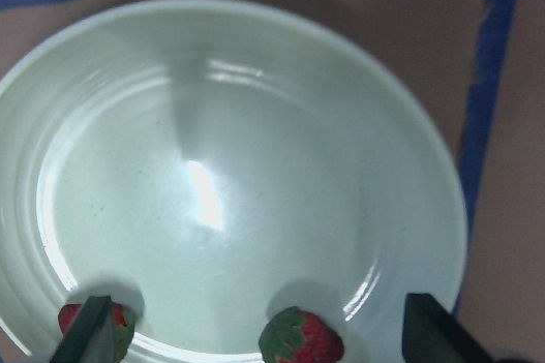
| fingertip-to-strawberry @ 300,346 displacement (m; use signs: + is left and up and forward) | (-0.020, -0.036, +0.037) |
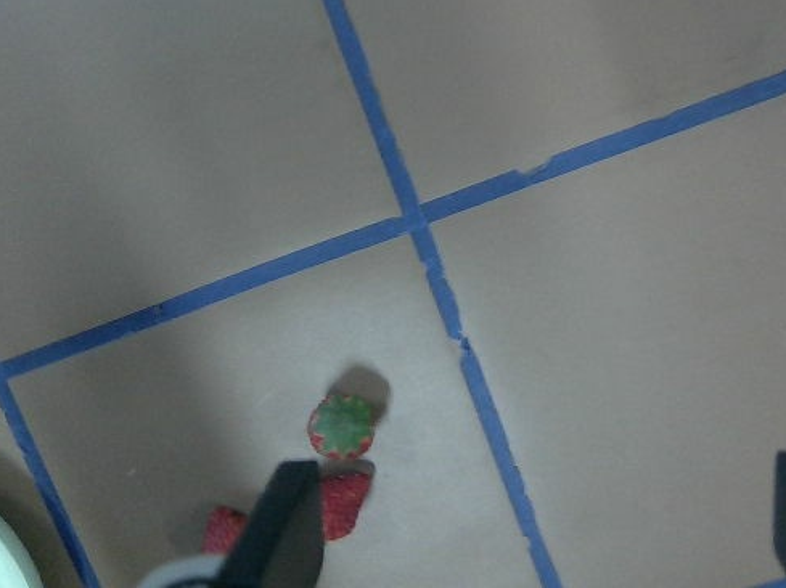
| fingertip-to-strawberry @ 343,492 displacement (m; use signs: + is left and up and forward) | (+0.083, -0.101, +0.189) |
